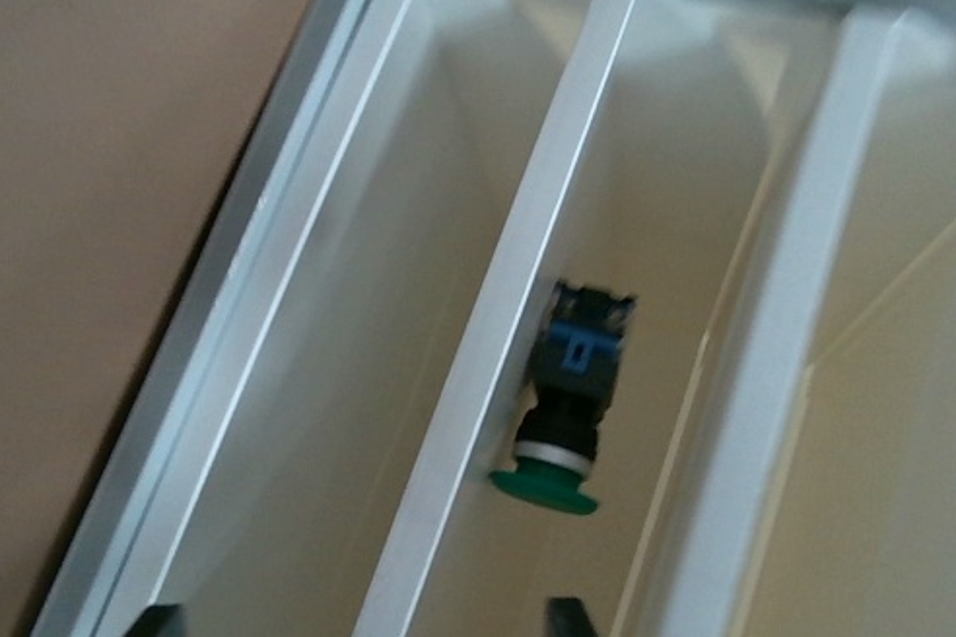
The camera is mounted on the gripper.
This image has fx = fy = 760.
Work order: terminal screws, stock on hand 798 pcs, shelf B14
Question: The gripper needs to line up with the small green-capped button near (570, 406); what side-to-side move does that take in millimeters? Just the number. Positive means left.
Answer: -59

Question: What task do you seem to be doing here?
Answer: I seem to be reaching into a divided bin to pick up a push-button switch.

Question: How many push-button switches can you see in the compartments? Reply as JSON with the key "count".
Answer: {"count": 1}

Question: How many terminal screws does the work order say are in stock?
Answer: 798 pcs

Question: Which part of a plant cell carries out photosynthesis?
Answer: The chloroplast

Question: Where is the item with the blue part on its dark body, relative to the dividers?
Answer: In a compartment between two dividers

